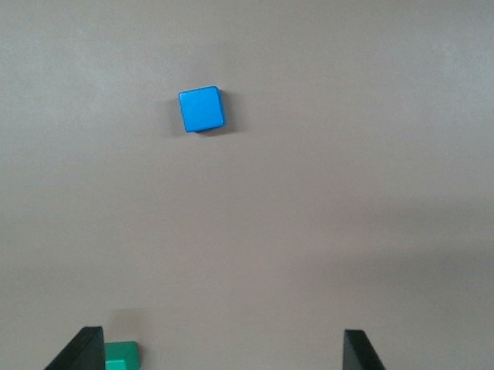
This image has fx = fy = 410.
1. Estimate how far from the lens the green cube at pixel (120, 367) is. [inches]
22.3 inches
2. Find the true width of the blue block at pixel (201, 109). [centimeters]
5.5 centimeters
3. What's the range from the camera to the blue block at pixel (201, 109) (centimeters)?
50.4 centimeters
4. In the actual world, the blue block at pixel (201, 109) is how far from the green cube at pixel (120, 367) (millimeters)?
374 millimeters
